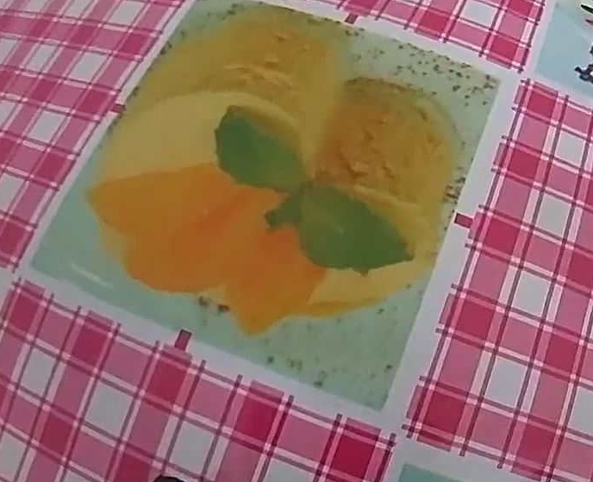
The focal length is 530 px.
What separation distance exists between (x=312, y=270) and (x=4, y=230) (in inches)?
4.06

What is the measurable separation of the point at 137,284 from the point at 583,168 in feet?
0.456

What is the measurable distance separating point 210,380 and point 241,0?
0.134 metres

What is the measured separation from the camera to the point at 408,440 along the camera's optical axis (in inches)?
4.87

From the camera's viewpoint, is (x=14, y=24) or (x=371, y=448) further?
(x=14, y=24)

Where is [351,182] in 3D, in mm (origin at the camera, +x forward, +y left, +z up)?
(152, -15, 17)

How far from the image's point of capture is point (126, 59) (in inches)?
6.98

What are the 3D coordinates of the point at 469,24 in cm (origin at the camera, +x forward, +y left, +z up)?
(17.3, -5.8, 8.0)

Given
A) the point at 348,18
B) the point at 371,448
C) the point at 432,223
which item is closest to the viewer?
the point at 371,448

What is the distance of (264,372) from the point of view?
0.133m

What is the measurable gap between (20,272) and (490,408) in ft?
0.472

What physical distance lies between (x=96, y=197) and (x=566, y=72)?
0.530 feet

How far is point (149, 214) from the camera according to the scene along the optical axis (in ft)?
0.502

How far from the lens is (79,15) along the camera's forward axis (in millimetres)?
190

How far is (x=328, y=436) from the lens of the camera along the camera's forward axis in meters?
0.126

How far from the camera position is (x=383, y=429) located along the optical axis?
0.125m

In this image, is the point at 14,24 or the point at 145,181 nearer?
the point at 145,181

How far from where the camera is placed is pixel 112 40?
18.2 centimetres

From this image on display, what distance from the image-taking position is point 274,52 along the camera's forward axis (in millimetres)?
172

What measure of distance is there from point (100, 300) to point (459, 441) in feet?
0.348

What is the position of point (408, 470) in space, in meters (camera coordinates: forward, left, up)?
(0.121, -0.027, -0.057)

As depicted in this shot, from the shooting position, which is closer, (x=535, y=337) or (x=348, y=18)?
(x=535, y=337)

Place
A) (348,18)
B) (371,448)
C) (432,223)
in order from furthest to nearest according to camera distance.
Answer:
(348,18) > (432,223) > (371,448)
